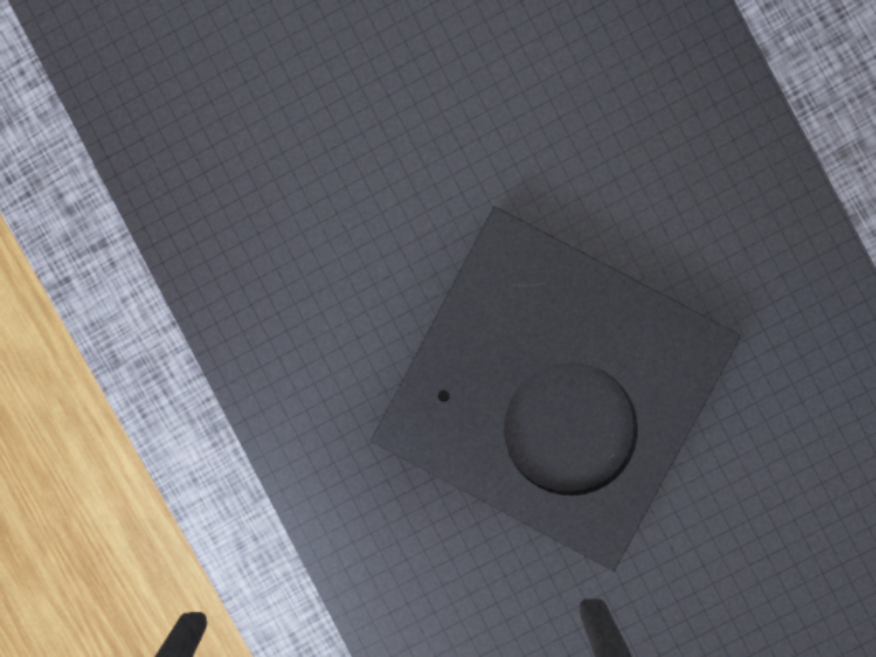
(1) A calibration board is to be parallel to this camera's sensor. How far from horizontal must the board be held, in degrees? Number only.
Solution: 2
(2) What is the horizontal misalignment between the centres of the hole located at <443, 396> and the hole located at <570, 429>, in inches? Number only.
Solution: 2
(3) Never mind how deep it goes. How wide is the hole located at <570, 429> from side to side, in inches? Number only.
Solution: 2
